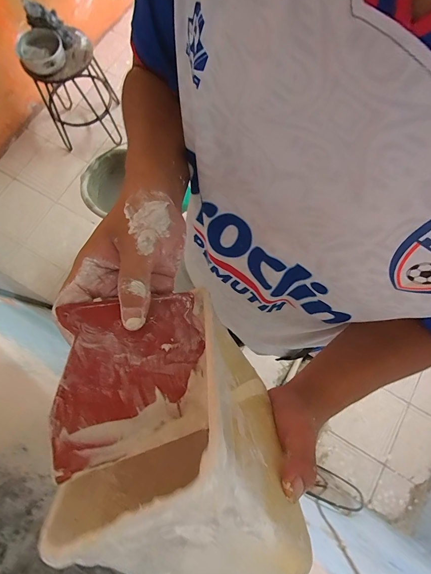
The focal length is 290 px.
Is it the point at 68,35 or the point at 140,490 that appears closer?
the point at 140,490

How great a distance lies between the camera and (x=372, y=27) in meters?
0.139

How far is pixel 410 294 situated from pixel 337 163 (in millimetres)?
118

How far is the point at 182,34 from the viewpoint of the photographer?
0.223 m

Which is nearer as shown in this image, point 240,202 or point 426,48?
point 426,48

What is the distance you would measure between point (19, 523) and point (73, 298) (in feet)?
0.752

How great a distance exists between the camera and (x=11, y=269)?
1.593 meters

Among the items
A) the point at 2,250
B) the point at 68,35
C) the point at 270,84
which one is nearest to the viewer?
the point at 270,84

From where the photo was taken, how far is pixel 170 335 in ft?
0.747

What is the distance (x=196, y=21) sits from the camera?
0.199 metres

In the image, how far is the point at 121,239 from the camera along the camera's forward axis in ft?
0.678

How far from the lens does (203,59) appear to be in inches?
8.10

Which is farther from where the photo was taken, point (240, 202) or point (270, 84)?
point (240, 202)

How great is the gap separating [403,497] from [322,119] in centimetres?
167.2

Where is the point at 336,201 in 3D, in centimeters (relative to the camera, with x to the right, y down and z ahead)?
(8.3, -5.8, 19.8)

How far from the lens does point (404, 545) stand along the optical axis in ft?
3.759

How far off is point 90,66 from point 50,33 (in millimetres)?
191

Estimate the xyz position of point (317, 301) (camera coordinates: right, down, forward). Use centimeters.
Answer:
(10.7, 1.5, 30.3)

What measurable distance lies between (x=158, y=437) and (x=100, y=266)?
0.411ft

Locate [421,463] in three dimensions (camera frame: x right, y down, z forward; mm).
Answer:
(928, 796, 1302)

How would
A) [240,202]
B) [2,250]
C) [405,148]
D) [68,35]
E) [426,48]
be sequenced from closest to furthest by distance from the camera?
1. [426,48]
2. [405,148]
3. [240,202]
4. [68,35]
5. [2,250]

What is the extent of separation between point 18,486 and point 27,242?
65.17 inches

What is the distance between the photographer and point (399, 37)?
0.135m
